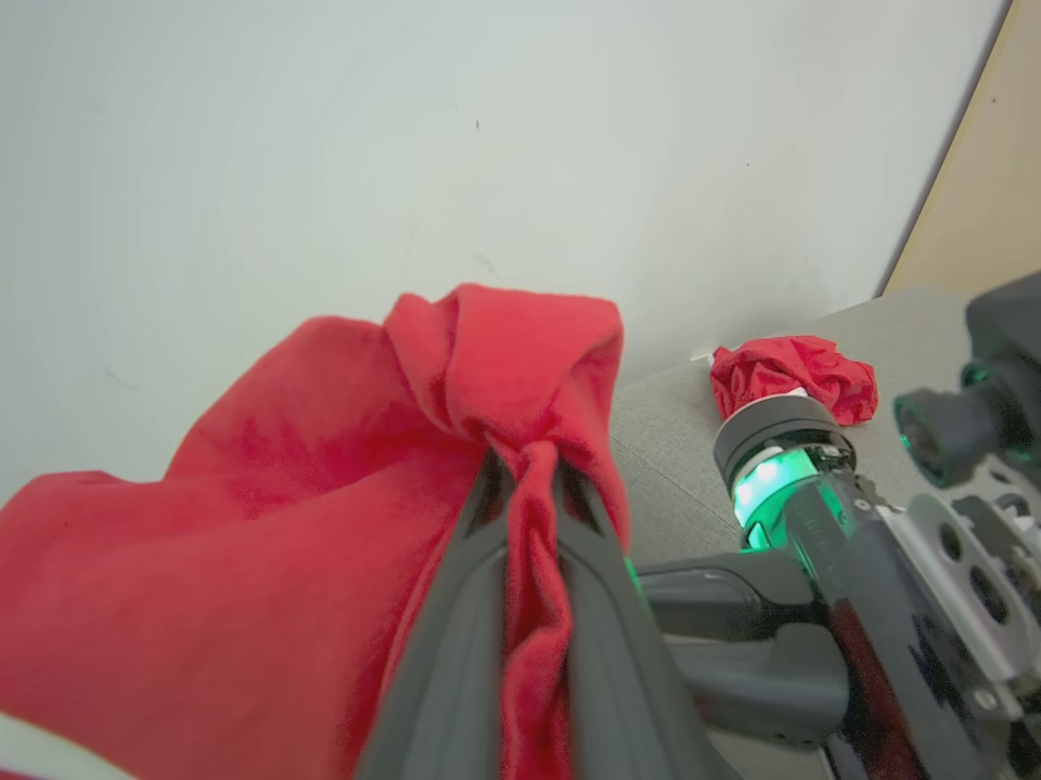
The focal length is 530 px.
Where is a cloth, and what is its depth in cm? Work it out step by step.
Position in the image: (781, 364)
Edge pixels: (710, 374), (875, 383)
Size in the image = sqrt((875 - 710)^2 + (383 - 374)^2) = 165 px
Real size ≈ 16.7 cm
Depth = focal length * real size / size in the image = 530 * 16.7 / 165 = 53.6 cm
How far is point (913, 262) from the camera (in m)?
1.325
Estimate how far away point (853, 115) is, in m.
1.046
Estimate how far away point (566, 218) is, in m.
0.758
